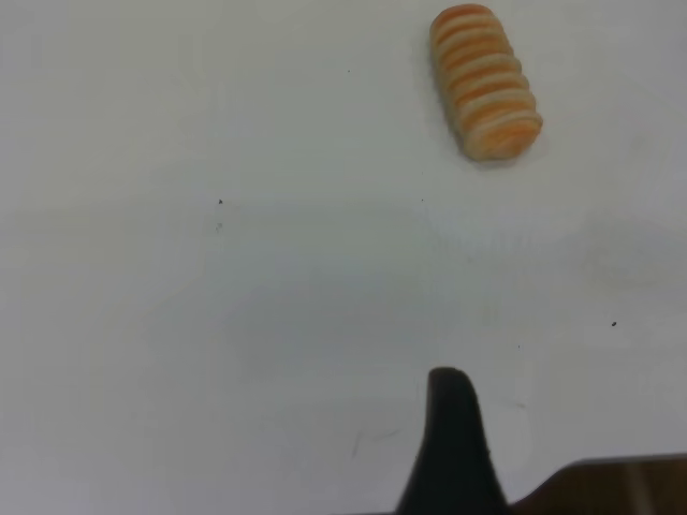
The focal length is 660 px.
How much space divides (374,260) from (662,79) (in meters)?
0.31

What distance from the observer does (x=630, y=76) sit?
572mm

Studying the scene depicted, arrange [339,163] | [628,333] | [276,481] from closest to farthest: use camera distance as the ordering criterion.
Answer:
[276,481]
[628,333]
[339,163]

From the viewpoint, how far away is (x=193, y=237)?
0.49 meters

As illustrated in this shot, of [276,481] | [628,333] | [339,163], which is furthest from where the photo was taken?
[339,163]

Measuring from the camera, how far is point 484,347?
1.476 ft

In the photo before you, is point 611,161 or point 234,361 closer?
point 234,361

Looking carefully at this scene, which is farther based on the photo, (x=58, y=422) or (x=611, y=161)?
(x=611, y=161)

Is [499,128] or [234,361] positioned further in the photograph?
[499,128]

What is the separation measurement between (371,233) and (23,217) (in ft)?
0.86

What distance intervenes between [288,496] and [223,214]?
216mm

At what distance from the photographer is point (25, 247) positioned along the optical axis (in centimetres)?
48.9

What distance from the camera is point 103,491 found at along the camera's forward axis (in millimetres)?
404

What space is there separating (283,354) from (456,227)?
0.16 meters

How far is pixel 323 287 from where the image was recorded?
47.4 cm

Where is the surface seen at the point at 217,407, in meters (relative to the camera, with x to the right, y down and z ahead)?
(-0.087, 0.092, 0.428)

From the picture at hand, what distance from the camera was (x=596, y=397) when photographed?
1.418ft

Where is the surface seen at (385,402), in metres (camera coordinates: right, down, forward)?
(0.023, 0.090, 0.429)

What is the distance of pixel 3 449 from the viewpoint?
1.367ft

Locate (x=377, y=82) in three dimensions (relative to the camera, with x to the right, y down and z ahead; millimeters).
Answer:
(23, -158, 569)

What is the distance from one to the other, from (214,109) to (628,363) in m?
0.38

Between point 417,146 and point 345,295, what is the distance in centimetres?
14.8

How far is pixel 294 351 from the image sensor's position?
0.45m
